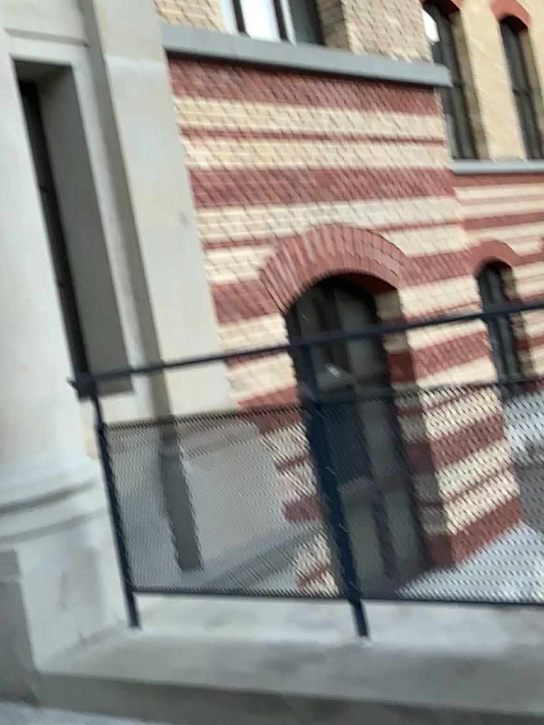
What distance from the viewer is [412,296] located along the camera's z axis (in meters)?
3.26

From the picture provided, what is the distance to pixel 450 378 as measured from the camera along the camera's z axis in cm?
319

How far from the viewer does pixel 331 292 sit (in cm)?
337

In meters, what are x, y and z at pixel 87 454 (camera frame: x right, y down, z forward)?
(-0.77, 0.39, 4.27)

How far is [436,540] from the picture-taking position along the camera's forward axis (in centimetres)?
333

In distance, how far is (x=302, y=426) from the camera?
351cm

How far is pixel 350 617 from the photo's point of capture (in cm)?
351

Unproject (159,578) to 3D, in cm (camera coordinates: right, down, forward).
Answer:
(-44, 84, 404)

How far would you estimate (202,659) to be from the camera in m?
3.48

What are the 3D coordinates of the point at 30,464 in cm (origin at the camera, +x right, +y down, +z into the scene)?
(-100, 42, 420)

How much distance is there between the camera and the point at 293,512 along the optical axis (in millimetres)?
3615

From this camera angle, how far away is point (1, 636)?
396cm

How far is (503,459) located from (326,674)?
2.72 feet
